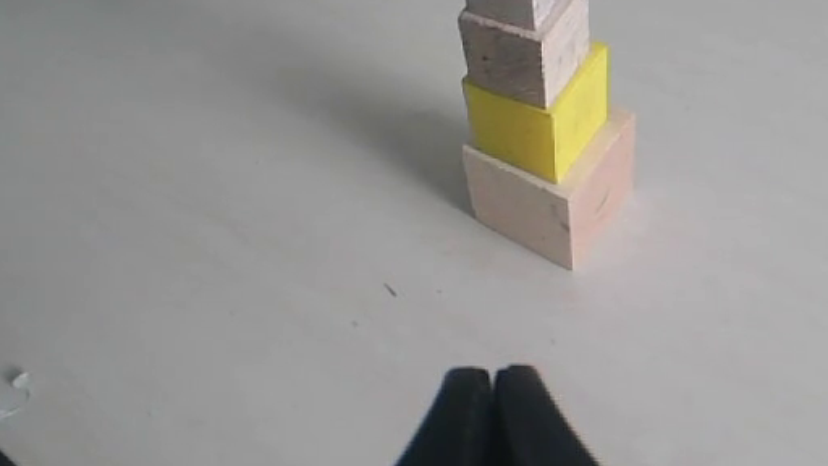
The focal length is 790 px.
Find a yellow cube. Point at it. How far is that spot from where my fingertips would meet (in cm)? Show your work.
Where the fingertips would meet: at (492, 430), depth ~ 12.0 cm
Yellow cube: at (537, 139), depth ~ 44.3 cm
Ahead = object depth - fingertip depth = 44.3 - 12.0 = 32.3 cm
Right of the fingertips ~ 2.9 cm
Down from the fingertips ~ -7.1 cm
Total distance = sqrt(ahead**2 + right**2 + down**2) = sqrt(32.3**2 + 2.9**2 + (-7.1)**2) = 33.2 cm
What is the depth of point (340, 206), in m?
0.58
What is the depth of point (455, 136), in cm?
60.3
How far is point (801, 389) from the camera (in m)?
0.46
